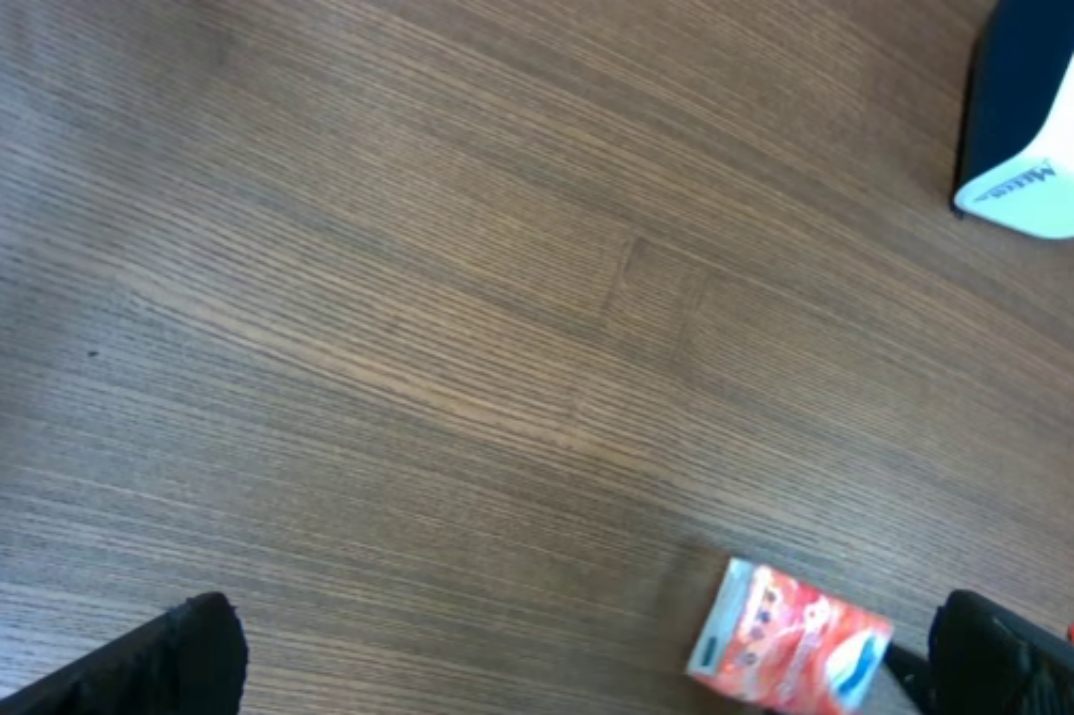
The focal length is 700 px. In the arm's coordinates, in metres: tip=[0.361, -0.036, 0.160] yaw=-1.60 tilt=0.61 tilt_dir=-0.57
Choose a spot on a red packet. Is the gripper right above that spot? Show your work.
Red packet: at (791, 647)
Spot straight below the gripper: (431, 500)
Gap right in the picture ≈ 0.138 m
Gap up in the picture ≈ -0.059 m
Picture right, in the arm's axes = (cos(yaw), sin(yaw)) = (cos(-1.60), sin(-1.60)) = (-0.029, -1.000)
Picture up, in the arm's axes = (-sin(yaw), cos(yaw)) = (1.000, -0.029)
Move = gap right × picture right + gap up × picture up = 0.138 × (-0.029, -1.000) + (-0.059) × (1.000, -0.029) = (-0.063, -0.136) m
New position = tip + move = (0.361, -0.036) + (-0.063, -0.136) = (0.298, -0.172) m
Distance to move = √((-0.063)² + (-0.136)²) = 0.150 m
Lined up (within 0.02 m)? 0.150 ≥ 0.02, so no
